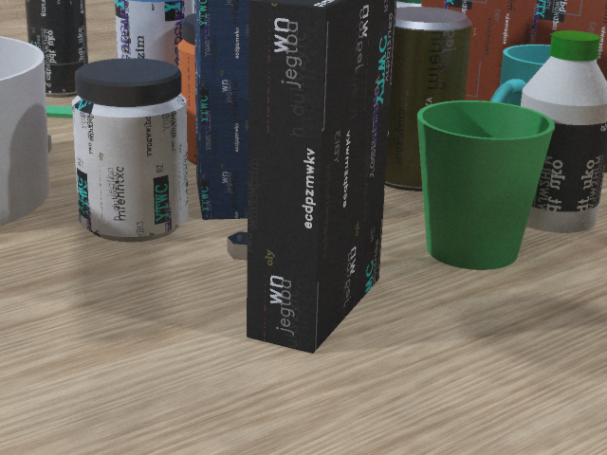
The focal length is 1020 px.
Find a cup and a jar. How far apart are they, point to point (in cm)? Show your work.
Cup: at (479, 179), depth: about 58.6 cm
Jar: at (130, 149), depth: about 61.0 cm
Offset in the image plane: about 20.5 cm
Depth offset = 61.0 - 58.6 = 2.4 cm
Distance = sqrt(offset in the image plane^2 + depth offset^2) = sqrt(20.5^2 + 2.4^2) = 20.6 cm
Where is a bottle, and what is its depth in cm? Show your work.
Location: (574, 135)
Opposite edges: (563, 30), (563, 232)
Span in the image = 232 - 30 = 202 px
Real span: about 13.1 cm
Depth = focal length * real span / span in the image = 1020 * 13.1 / 202 = 66.1 cm
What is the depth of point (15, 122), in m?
0.646
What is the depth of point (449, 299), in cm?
57.9
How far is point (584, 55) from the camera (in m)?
0.643
